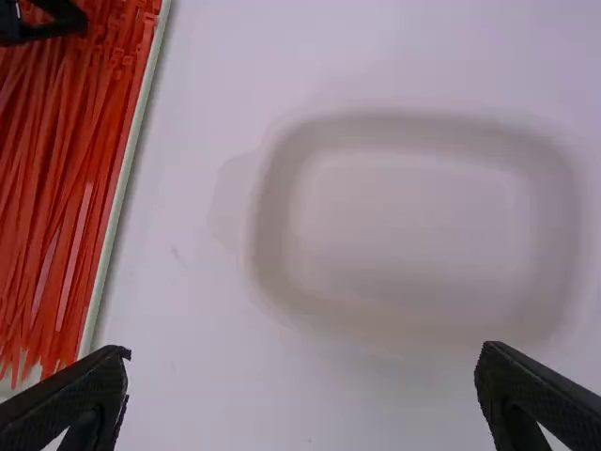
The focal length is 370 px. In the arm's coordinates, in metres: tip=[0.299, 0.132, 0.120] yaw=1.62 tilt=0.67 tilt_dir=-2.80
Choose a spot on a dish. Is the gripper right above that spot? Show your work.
Dish: pixel (413, 225)
Spot straight below the gripper: (357, 323)
Offset right in the image ~ 0.039 m
Offset up in the image ~ 0.063 m
Image right, in the arm's axes = (cos(yaw), sin(yaw)) = (cos(1.62), sin(1.62)) = (-0.049, 0.999)
Image up, in the arm's axes = (-sin(yaw), cos(yaw)) = (-0.999, -0.049)
Move = offset right * image right + offset up * image up = 0.039 * (-0.049, 0.999) + 0.063 * (-0.999, -0.049) = (-0.065, 0.036) m
New position = tip + move = (0.299, 0.132) + (-0.065, 0.036) = (0.234, 0.168) m
Distance to move = sqrt((-0.065)**2 + 0.036**2) = 0.074 m
Lined up (within 0.02 m)? 0.074 >= 0.02, so no
